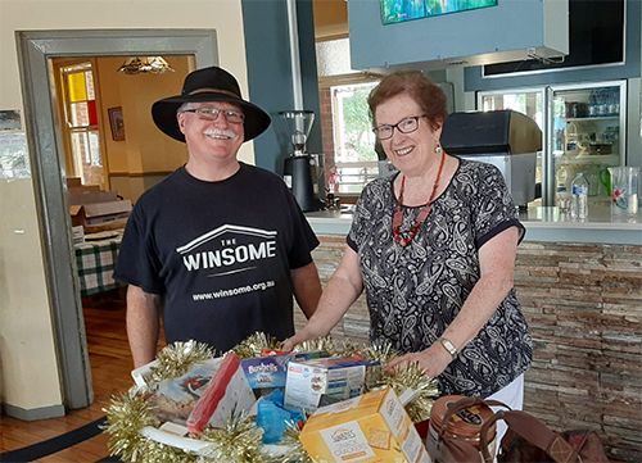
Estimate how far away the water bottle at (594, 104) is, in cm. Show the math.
Edges: (594, 88), (594, 117)
Real size ≈ 26.2 cm
Apparent size = 117 − 88 = 29 px
Focal length ≈ 620 px
Depth = focal length × real size / apparent size = 620 × 26.2 / 29 = 560.1 cm
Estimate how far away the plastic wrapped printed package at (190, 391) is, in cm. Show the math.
Edges: (220, 358), (181, 424)
Real size ≈ 13.7 cm
Apparent size = √((220 − 181)² + (424 − 358)²) = 77 px
Depth = focal length × real size / apparent size = 620 × 13.7 / 77 = 110.3 cm
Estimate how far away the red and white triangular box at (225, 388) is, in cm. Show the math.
Edges: (236, 355), (189, 433)
Real size ≈ 15.3 cm
Apparent size = √((236 − 189)² + (433 − 355)²) = 91 px
Depth = focal length × real size / apparent size = 620 × 15.3 / 91 = 104.2 cm
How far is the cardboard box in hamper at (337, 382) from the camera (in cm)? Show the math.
Edges: (286, 375), (379, 365)
Real size ≈ 16.2 cm
Apparent size = √((379 − 286)² + (375 − 365)²) = 94 px
Depth = focal length × real size / apparent size = 620 × 16.2 / 94 = 106.9 cm
